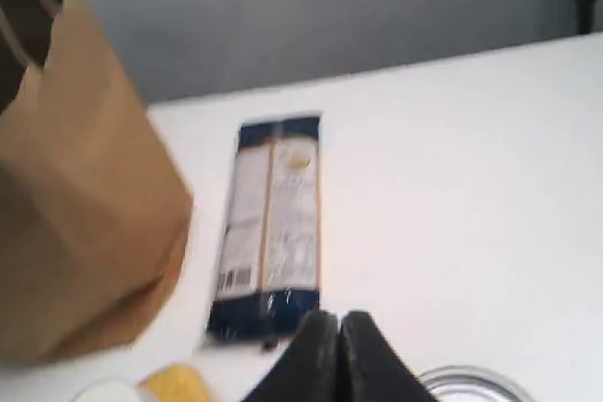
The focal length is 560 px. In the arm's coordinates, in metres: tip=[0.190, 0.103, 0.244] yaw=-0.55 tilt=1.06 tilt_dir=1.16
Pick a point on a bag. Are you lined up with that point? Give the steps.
Bag: at (61, 222)
Spot straight below the gripper: below the picture
Gap right in the picture ≈ -0.208 m
Gap up in the picture ≈ 0.182 m
Picture right, in the arm's axes = (cos(yaw), sin(yaw)) = (cos(-0.55), sin(-0.55)) = (0.853, -0.523)
Picture up, in the arm's axes = (-sin(yaw), cos(yaw)) = (0.523, 0.853)
Move = gap right × picture right + gap up × picture up = -0.208 × (0.853, -0.523) + 0.182 × (0.523, 0.853) = (-0.082, 0.264) m
Goal = tip + move = (0.190, 0.103) + (-0.082, 0.264) = (0.108, 0.367) m
Length of the move = √((-0.082)² + 0.264²) = 0.276 m
Lined up (within 0.02 m)? 0.276 ≥ 0.02, so no
